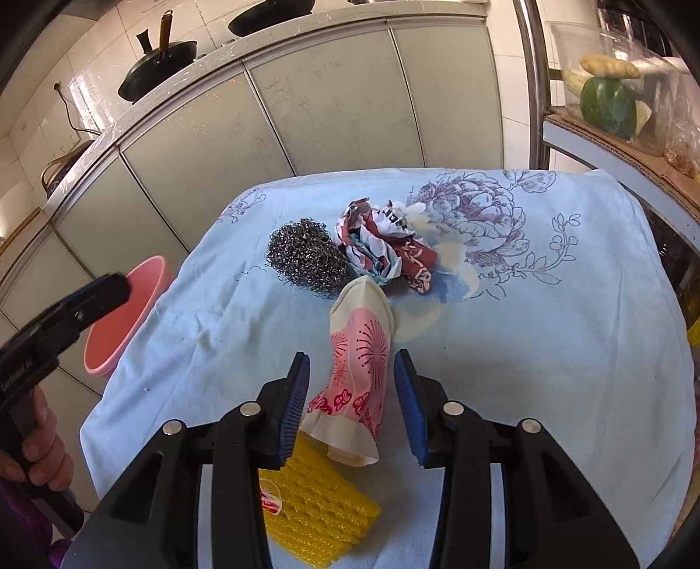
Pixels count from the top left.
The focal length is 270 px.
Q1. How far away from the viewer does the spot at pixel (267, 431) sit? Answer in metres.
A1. 0.070 metres.

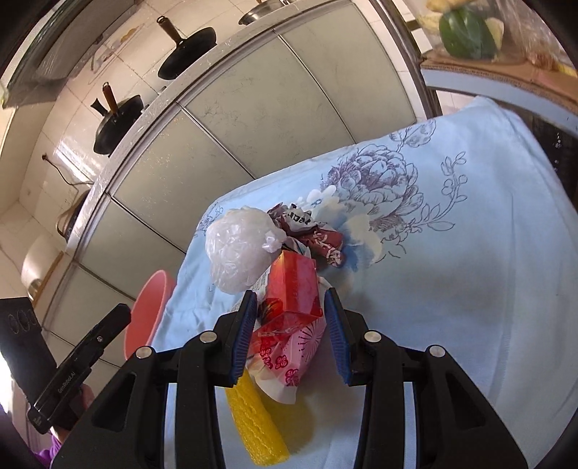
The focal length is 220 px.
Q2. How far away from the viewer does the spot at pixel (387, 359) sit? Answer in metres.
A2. 0.063 metres.

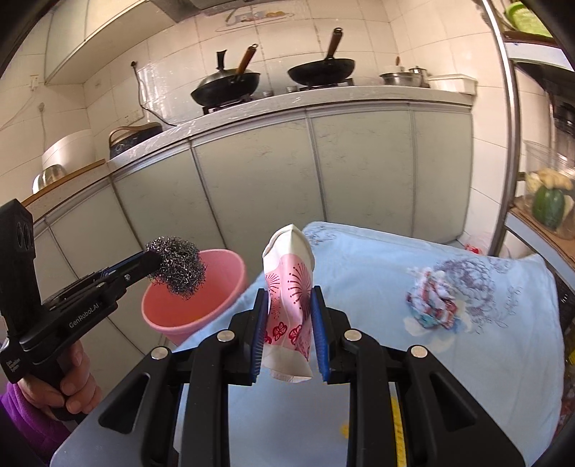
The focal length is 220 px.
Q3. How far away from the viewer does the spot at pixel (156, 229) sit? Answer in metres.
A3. 0.775 metres.

